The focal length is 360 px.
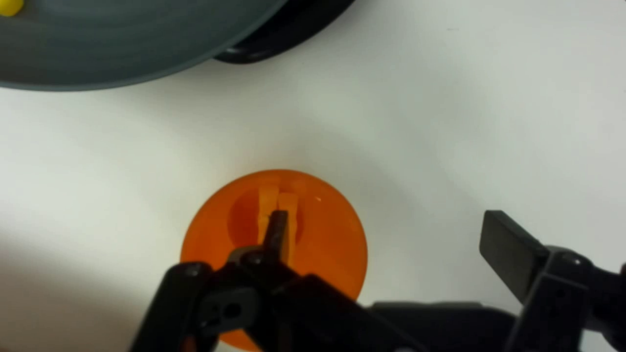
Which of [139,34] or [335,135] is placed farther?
[335,135]

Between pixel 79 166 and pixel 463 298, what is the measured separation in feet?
0.85

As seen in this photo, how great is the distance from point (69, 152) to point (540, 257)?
228mm

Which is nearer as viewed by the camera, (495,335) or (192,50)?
(495,335)

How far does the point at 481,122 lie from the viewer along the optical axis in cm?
24.3

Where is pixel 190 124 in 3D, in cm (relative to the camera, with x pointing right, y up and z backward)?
(-7.2, 3.0, -20.8)

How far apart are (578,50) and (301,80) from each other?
19.7cm

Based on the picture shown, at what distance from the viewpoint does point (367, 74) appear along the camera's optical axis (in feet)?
0.74

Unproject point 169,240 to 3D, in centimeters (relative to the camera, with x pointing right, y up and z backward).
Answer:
(-8.6, -3.8, -21.3)

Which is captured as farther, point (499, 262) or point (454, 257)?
point (454, 257)

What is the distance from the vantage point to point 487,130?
244mm

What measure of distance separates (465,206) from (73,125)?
246 mm

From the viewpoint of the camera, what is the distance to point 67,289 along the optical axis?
20.5cm

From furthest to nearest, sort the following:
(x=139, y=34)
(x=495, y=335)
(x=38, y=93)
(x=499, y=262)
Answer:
(x=38, y=93) → (x=139, y=34) → (x=499, y=262) → (x=495, y=335)

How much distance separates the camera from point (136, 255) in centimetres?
21.0

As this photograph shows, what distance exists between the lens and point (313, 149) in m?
0.22

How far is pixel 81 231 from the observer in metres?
0.20

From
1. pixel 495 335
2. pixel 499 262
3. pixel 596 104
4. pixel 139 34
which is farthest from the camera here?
pixel 596 104

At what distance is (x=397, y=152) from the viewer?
0.767 feet

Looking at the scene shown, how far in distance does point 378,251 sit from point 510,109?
5.21 inches

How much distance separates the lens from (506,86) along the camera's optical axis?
9.57 inches

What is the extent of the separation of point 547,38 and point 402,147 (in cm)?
12.7

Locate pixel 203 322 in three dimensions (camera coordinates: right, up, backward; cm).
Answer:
(-3.1, -4.1, -10.2)
